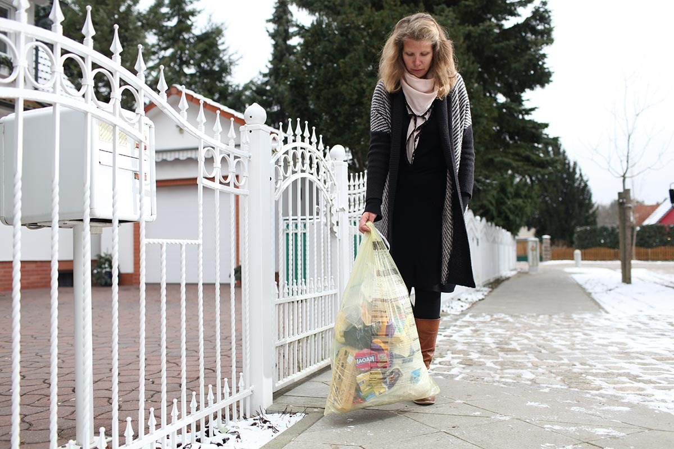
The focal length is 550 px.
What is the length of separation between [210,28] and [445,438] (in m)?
21.8

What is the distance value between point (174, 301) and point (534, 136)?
344 inches

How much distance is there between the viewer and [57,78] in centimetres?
147

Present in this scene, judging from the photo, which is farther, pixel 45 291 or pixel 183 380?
pixel 45 291

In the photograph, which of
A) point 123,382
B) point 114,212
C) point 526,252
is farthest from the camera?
point 526,252

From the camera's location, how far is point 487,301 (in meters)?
8.78

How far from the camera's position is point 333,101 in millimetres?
10047

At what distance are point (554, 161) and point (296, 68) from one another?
5898mm

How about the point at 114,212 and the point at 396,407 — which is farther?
the point at 396,407

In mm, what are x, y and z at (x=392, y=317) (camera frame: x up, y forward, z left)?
(-402, 2375, -239)

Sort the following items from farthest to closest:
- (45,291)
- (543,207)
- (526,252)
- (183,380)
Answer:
(543,207) → (526,252) → (45,291) → (183,380)

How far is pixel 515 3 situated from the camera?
40.4 feet

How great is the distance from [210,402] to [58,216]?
109cm

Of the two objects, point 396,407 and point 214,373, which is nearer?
point 396,407

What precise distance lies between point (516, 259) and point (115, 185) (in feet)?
87.4

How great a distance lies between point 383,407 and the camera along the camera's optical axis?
2604 mm

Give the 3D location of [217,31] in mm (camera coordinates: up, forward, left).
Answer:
(7497, 21297, 4624)

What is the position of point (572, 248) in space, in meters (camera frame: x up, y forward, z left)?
(-1.66, 37.41, -16.00)

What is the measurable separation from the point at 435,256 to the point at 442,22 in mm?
8391

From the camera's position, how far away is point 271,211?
8.98 ft

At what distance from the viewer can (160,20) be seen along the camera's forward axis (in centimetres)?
2033

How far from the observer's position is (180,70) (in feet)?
67.6

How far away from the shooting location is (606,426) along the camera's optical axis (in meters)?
2.28
